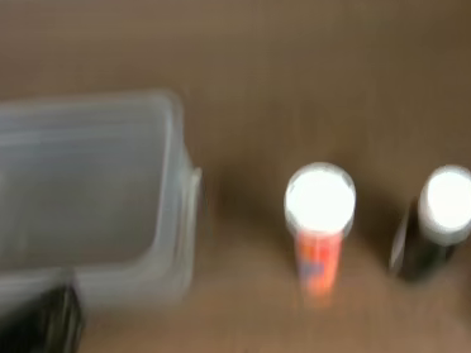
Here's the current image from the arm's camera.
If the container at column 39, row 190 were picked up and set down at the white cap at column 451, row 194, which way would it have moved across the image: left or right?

right

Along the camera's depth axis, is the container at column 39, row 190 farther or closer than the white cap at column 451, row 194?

farther

